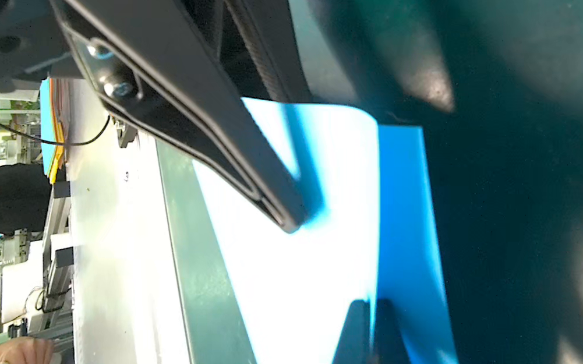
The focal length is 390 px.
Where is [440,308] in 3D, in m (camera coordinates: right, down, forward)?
(0.036, 0.028, 0.095)

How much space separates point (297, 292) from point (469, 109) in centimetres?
8.5

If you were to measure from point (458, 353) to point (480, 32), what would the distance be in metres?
0.089

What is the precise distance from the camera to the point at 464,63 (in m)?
0.107

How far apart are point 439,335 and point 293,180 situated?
5.3cm

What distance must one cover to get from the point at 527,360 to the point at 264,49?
0.104 metres

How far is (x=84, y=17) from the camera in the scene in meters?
0.106

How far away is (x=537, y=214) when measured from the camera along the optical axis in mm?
94

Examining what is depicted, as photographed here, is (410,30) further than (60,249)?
No

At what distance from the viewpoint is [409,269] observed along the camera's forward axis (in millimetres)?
93

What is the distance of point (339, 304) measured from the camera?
12.4 cm

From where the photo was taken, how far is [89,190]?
0.687m

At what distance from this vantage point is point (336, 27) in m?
0.155

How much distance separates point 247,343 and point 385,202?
0.595ft

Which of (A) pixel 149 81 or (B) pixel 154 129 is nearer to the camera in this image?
(A) pixel 149 81

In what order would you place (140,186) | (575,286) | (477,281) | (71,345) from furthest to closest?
(71,345), (140,186), (477,281), (575,286)

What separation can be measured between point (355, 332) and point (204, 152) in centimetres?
6.8

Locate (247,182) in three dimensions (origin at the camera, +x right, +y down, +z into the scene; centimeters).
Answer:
(-1.2, -0.1, 11.6)

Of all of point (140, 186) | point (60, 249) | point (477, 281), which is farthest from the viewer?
point (60, 249)

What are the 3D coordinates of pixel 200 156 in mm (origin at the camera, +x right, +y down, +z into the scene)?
(-28, -8, 130)

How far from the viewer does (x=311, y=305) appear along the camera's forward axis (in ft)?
0.467

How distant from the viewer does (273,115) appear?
120 mm

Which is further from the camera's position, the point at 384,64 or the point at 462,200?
the point at 384,64
